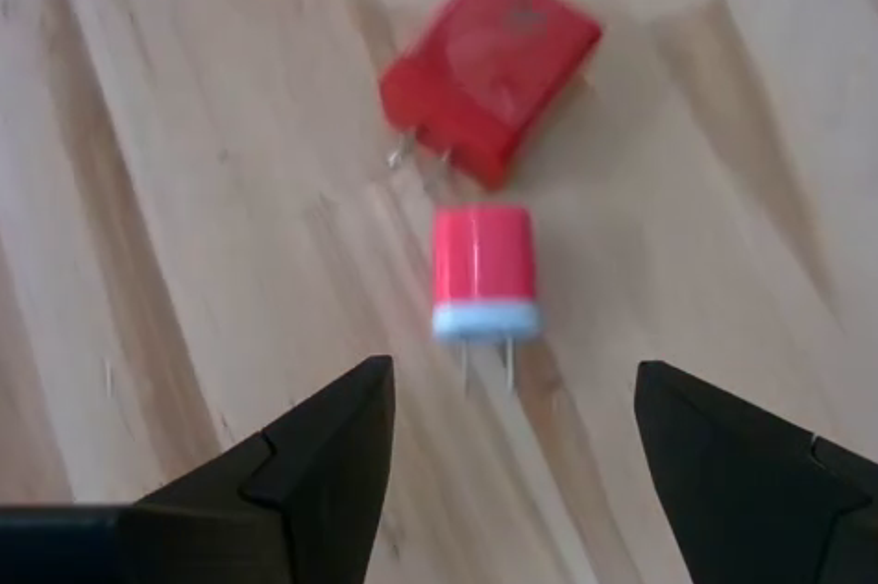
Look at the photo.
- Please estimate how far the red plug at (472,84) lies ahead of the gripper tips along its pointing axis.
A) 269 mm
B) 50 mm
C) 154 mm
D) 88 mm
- D
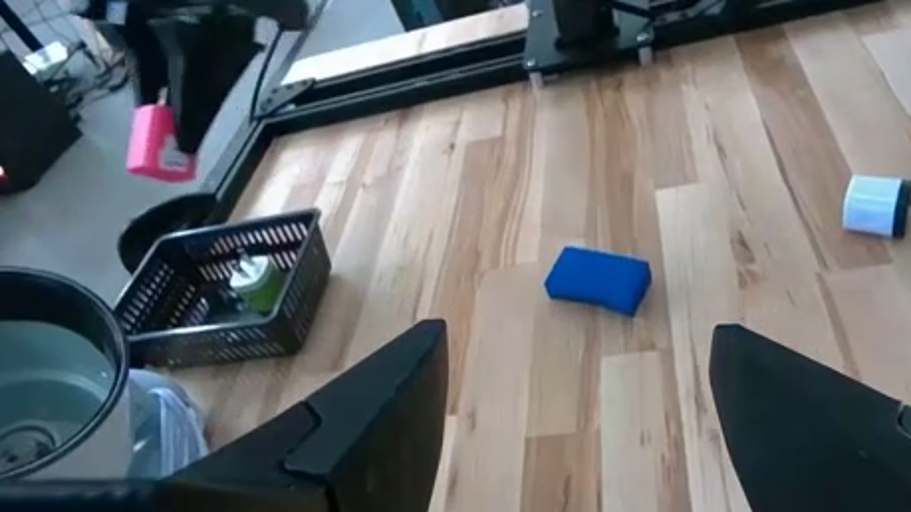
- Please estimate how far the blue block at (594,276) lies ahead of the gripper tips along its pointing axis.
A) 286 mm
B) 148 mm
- A
